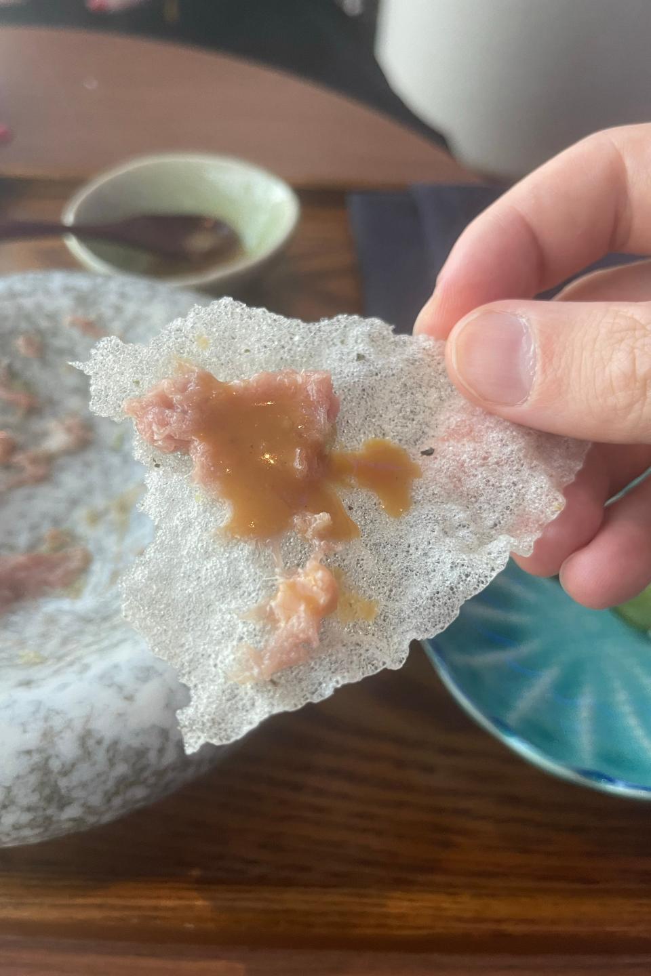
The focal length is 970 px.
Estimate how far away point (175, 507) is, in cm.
17.8
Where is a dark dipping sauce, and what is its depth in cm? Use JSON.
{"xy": [178, 266], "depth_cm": 31.1}
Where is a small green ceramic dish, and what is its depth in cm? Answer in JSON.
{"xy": [188, 196], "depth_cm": 31.8}
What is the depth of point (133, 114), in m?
0.38
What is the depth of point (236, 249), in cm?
31.5
